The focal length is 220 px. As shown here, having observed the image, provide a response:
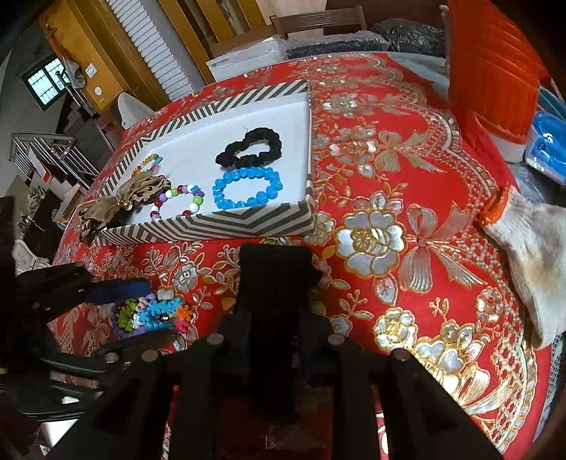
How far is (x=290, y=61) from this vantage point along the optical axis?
16.23 inches

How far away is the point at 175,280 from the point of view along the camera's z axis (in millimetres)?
171

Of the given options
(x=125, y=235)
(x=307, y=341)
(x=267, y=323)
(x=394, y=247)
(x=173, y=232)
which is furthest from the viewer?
(x=125, y=235)

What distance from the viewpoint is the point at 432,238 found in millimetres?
120

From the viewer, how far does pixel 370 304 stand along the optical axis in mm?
116

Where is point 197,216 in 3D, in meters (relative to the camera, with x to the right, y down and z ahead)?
(-0.053, -0.018, 0.144)

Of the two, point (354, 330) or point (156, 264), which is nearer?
point (354, 330)

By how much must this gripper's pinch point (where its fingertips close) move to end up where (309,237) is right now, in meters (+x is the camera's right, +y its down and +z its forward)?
(0.025, -0.040, 0.022)

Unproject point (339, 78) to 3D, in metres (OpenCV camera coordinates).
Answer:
(0.117, -0.288, 0.288)

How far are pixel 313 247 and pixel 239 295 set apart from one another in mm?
61

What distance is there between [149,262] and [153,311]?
0.07 metres

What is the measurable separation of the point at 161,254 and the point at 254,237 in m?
0.10

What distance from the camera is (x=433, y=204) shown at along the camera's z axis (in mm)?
131

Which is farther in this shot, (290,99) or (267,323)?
(290,99)

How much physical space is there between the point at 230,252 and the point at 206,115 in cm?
25.5

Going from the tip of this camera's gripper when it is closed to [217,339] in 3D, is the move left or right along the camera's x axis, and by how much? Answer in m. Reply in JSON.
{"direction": "left", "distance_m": 0.023}

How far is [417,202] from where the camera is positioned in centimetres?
13.6

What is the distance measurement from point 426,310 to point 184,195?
0.25m

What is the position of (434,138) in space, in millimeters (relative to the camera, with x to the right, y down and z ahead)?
(168, -109, 160)

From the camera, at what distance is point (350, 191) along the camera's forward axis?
16.0 centimetres

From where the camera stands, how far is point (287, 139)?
0.711 ft

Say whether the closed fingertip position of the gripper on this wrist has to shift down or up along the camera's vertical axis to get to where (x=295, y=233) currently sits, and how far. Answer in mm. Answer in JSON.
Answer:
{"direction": "up", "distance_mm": 43}

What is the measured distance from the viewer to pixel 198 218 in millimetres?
146

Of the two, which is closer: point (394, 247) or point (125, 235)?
point (394, 247)

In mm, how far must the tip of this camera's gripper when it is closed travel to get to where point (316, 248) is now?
46

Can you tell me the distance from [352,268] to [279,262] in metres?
0.05

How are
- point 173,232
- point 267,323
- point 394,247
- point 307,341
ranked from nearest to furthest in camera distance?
1. point 307,341
2. point 267,323
3. point 394,247
4. point 173,232
